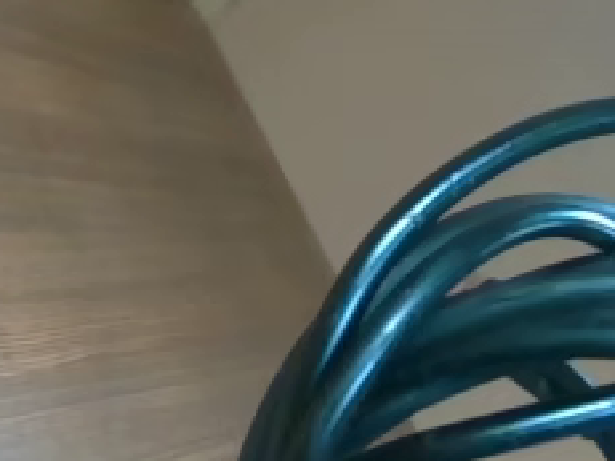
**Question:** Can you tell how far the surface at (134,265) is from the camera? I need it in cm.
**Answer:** 65.5 cm

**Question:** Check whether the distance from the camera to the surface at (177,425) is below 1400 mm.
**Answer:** Yes

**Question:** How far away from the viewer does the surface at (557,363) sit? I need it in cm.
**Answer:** 9.8 cm

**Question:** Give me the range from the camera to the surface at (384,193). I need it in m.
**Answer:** 0.923 m

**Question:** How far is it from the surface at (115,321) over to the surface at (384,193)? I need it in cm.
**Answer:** 39.9 cm

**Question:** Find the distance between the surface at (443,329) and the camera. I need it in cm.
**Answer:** 9.6 cm

